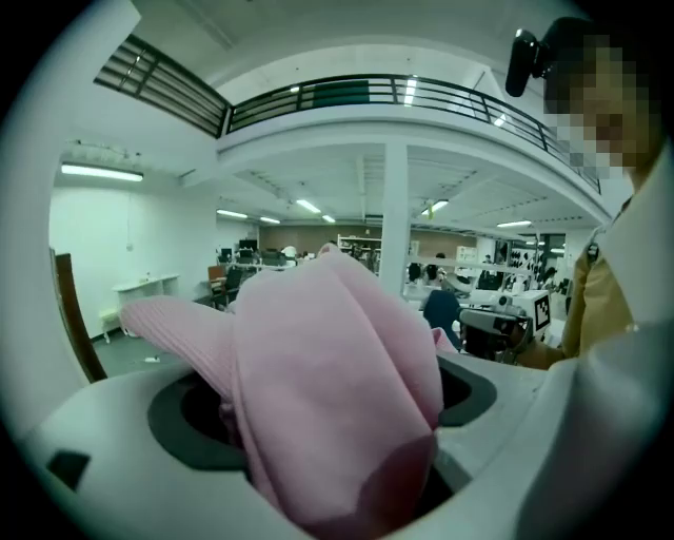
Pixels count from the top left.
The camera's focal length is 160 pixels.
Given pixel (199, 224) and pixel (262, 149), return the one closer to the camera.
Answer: pixel (262, 149)
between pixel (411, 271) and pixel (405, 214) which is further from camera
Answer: pixel (411, 271)
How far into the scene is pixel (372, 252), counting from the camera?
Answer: roughly 4.61m
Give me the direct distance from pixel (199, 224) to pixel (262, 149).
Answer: roughly 2.38m
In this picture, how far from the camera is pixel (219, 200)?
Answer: roughly 3.91m
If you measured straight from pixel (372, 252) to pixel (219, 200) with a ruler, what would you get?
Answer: roughly 4.87m
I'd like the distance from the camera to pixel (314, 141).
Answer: roughly 1.56m
